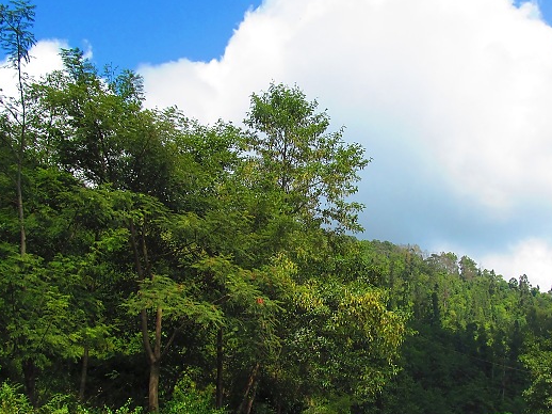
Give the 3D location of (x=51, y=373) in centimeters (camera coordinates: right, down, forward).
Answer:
(-681, 510, 1851)

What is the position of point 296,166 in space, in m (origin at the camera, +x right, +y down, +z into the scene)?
(0.99, -1.84, 27.91)

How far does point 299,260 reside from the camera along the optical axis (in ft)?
77.1

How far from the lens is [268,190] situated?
2586 cm

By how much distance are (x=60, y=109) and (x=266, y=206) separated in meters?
7.77

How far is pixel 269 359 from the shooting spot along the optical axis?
2167 cm

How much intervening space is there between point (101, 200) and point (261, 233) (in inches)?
265

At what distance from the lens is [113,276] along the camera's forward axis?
796 inches

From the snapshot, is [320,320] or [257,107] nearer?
[320,320]

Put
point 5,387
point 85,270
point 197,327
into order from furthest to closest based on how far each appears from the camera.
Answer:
point 197,327, point 85,270, point 5,387

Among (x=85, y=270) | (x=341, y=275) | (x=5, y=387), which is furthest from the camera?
(x=341, y=275)

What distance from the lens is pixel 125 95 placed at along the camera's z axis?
766 inches

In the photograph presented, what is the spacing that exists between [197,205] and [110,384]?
719 cm

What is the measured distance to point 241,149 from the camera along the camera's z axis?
2824cm

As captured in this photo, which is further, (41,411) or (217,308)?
(217,308)

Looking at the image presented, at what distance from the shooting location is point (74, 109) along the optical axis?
1809 centimetres

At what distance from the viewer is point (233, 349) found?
77.3ft

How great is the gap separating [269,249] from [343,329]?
399cm

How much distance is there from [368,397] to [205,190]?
15.0m

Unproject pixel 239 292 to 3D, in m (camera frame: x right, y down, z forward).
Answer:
(-1.11, 2.63, 18.25)

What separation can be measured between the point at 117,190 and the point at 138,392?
8030 millimetres

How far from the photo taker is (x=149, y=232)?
20.5 m

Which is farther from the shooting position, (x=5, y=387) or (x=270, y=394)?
(x=270, y=394)
